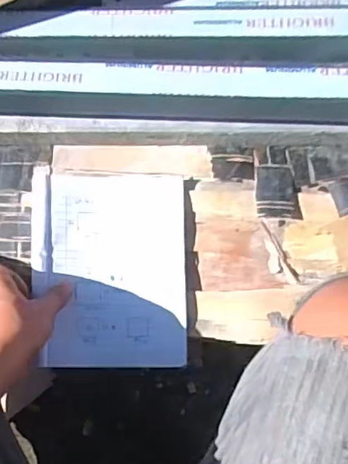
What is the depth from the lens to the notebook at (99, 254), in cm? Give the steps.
Edges: (109, 174), (109, 368)
Real size across the view: about 20.3 cm
Apparent size = 368 - 174 = 194 px
Focal length: about 560 px
Distance = focal length * real size / apparent size = 560 * 20.3 / 194 = 58.6 cm
